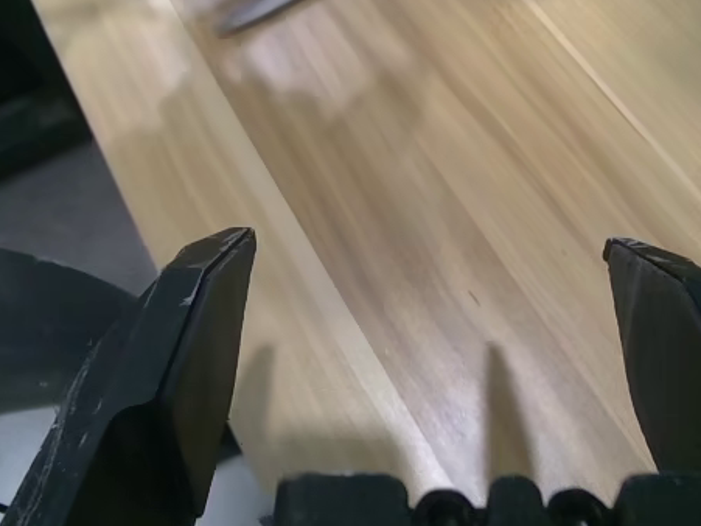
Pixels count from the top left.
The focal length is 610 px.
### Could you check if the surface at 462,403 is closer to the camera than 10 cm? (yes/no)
no

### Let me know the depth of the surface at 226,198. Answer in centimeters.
It's about 23.7 cm away.

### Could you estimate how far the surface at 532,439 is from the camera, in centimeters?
20.1 cm, roughly.

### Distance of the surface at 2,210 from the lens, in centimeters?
Maybe 90.4 cm.

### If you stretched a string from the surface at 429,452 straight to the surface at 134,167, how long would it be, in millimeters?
154 mm or so.

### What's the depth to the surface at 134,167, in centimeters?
Depth: 24.4 cm.

